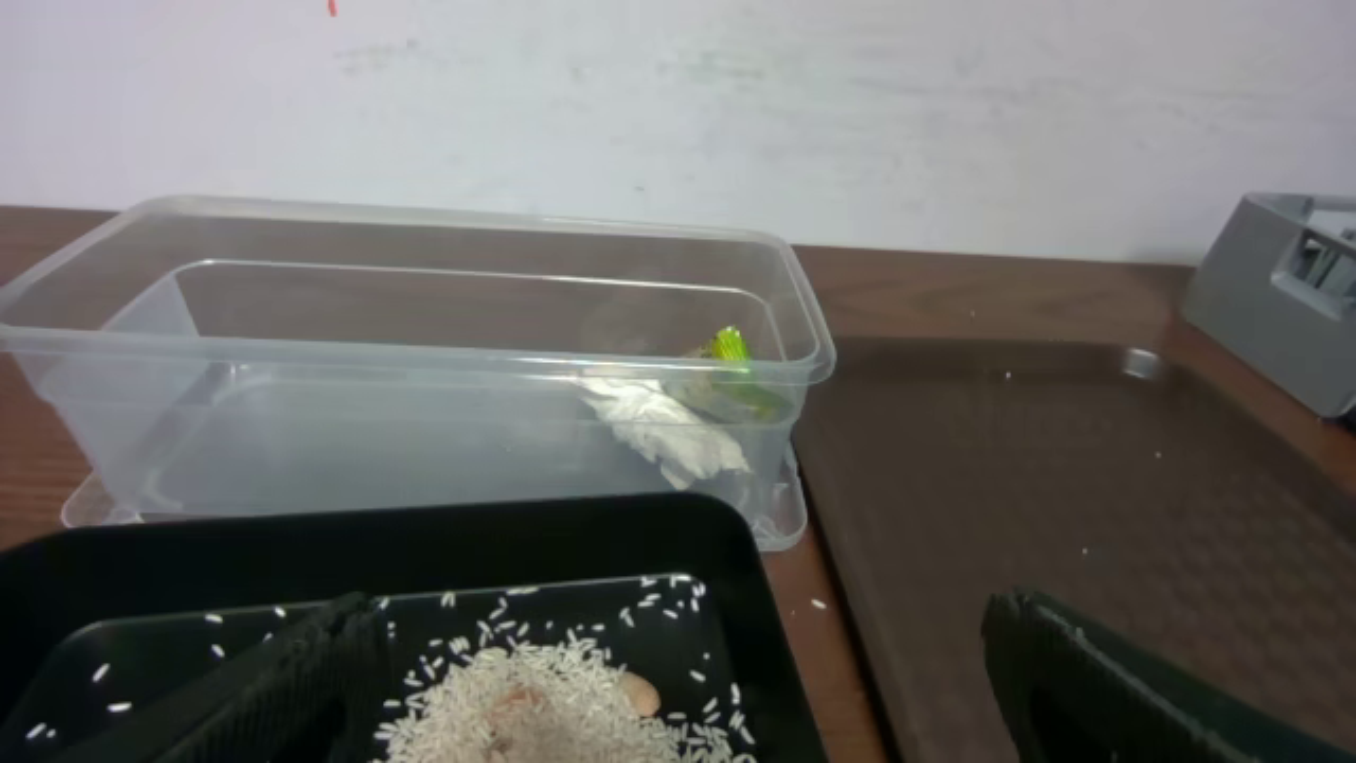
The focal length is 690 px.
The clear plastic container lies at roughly 23 centimetres from the camera.
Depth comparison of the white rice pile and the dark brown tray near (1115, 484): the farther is the dark brown tray.
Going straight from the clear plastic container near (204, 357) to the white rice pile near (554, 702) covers 17 centimetres.
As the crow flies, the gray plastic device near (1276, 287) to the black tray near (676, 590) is 49 centimetres.
